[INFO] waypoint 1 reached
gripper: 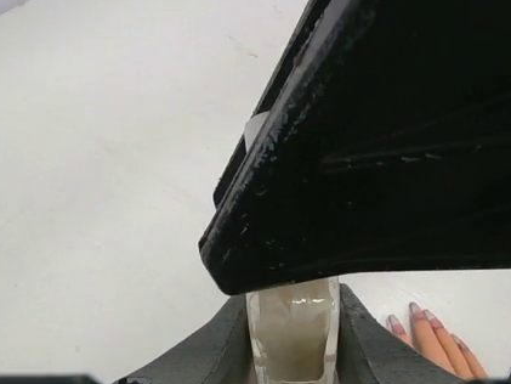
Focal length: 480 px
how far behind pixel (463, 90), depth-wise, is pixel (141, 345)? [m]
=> 0.321
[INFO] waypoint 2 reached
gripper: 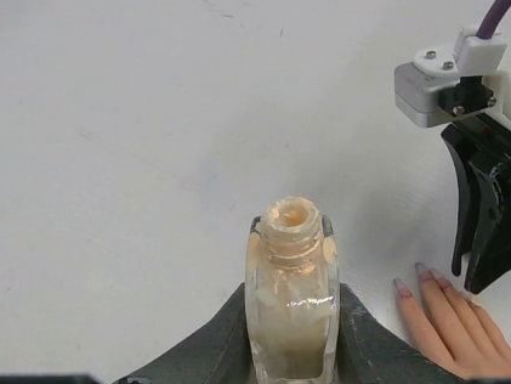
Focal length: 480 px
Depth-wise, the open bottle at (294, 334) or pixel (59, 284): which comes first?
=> open bottle at (294, 334)
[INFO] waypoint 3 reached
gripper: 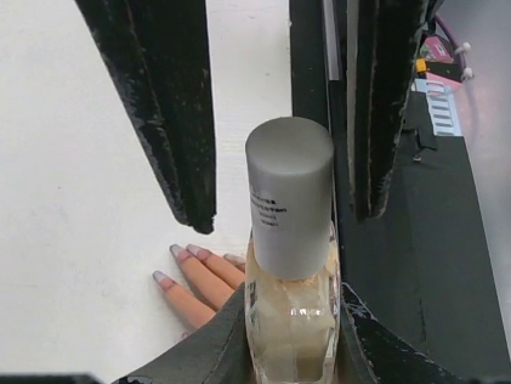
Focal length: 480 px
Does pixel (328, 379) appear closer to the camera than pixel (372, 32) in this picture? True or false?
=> false
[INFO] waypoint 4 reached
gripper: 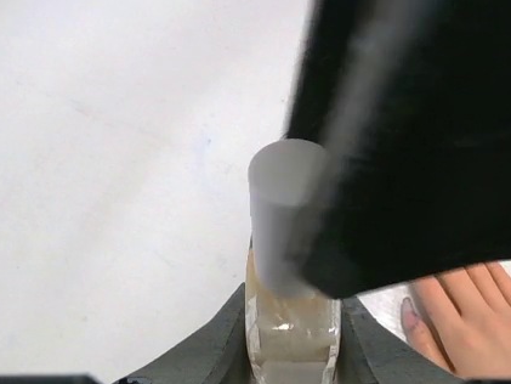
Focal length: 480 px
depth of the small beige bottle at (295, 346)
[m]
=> 0.105
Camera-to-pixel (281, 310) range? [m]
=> 0.105
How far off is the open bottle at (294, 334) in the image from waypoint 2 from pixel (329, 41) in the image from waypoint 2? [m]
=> 0.488
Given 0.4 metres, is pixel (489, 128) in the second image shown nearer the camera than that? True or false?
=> true
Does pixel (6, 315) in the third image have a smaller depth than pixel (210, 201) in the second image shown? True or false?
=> true
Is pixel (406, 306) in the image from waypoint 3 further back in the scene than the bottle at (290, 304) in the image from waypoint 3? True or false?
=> true
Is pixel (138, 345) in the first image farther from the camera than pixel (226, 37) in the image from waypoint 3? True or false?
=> false
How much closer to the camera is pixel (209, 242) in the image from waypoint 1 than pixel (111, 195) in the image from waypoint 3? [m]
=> 0.313
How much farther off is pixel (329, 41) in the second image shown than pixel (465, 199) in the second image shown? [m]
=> 0.222
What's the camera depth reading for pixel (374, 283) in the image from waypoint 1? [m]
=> 0.420
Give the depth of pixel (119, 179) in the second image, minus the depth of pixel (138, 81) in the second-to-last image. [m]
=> 0.390
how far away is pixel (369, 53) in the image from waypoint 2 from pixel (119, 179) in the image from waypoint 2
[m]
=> 0.298
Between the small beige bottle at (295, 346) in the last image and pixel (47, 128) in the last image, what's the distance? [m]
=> 0.446
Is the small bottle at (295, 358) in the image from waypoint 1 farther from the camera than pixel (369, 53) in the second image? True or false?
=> false
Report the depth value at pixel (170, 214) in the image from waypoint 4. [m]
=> 0.416
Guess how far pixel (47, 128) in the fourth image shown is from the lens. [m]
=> 0.487
